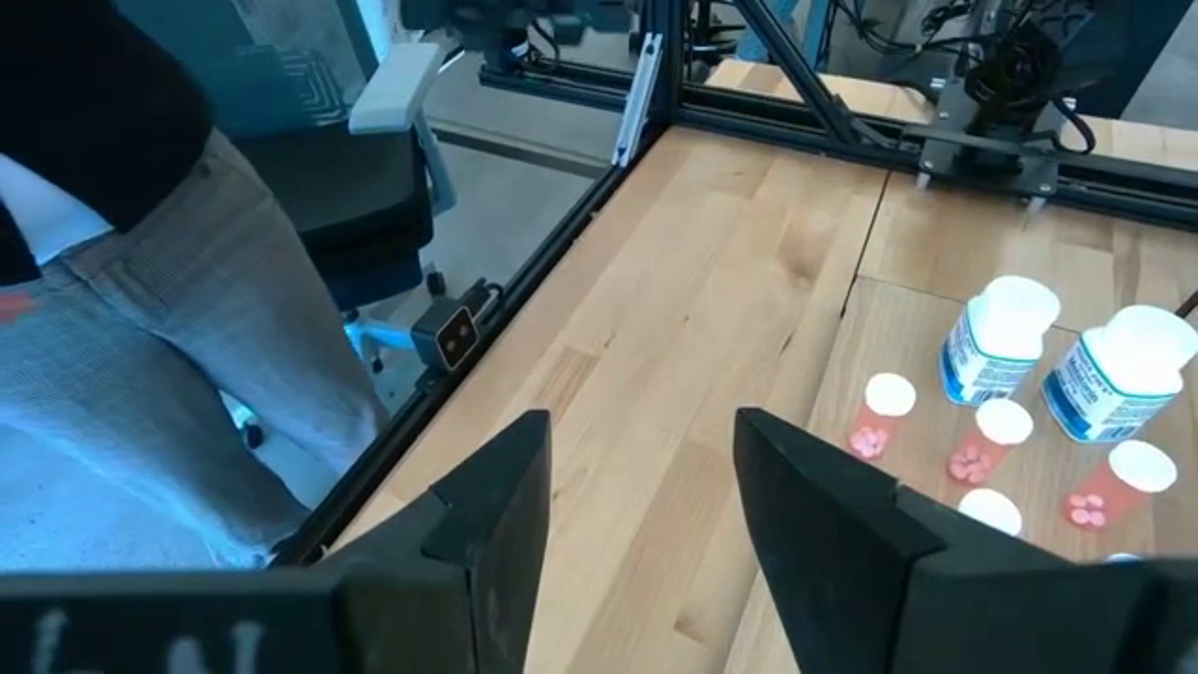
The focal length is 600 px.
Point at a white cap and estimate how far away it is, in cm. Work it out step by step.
Position in the image: (888, 390)
Opposite edges: (865, 395), (916, 395)
Span in the image = 916 - 865 = 51 px
True span: about 2.9 cm
Depth = focal length * true span / span in the image = 600 * 2.9 / 51 = 34.1 cm
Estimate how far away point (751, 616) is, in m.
0.334
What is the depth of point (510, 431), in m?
0.091
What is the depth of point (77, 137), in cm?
44.7
